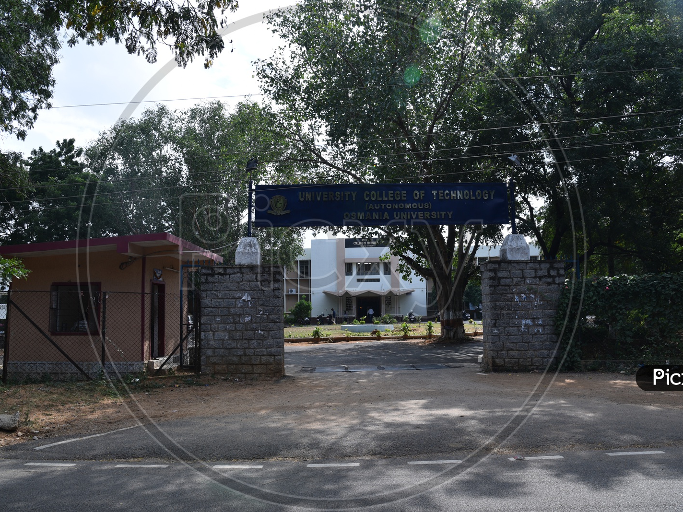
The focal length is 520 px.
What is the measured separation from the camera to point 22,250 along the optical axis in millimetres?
12037

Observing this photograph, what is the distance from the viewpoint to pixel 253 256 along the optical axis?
40.5 ft

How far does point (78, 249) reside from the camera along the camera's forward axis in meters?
12.3

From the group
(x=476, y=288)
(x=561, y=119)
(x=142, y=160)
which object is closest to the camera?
(x=561, y=119)

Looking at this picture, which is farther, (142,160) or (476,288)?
(476,288)

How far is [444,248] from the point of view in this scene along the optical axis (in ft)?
74.8

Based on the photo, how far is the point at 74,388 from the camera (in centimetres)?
1066

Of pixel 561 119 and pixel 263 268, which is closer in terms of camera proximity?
pixel 263 268

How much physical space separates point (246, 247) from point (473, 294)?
4328cm

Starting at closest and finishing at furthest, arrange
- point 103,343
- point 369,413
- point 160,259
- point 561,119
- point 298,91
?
point 369,413
point 103,343
point 160,259
point 561,119
point 298,91

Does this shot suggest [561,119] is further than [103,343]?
Yes

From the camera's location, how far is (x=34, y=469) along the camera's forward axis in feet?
18.3

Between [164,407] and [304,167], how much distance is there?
593 inches

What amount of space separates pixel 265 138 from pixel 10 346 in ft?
42.2

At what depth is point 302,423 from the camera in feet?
24.2

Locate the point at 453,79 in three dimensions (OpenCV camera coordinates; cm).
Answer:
(424, -666, 1982)

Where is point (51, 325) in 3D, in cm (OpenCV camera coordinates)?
(-710, 170, 1266)

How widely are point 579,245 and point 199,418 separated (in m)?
17.1

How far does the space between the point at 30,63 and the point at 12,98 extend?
115 centimetres

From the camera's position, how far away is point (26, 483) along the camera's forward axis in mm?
5031

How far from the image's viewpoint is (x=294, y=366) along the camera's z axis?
48.4 feet

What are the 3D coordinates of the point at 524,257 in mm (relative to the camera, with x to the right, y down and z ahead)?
(4311, 39, 12438)

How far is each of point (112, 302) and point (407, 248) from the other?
1393 cm
